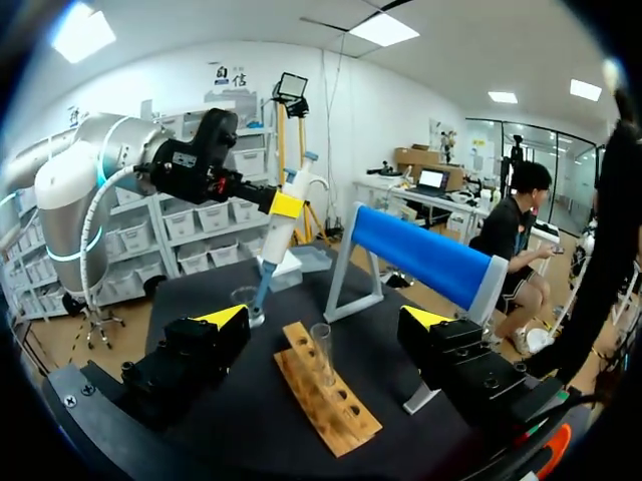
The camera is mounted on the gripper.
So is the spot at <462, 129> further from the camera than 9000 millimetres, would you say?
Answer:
no
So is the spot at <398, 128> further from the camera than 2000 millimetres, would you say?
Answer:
yes
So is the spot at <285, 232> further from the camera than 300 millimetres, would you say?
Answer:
no
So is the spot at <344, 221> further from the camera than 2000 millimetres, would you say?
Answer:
yes
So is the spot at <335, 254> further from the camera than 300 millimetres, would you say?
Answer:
yes
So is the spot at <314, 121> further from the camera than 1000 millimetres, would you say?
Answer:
yes
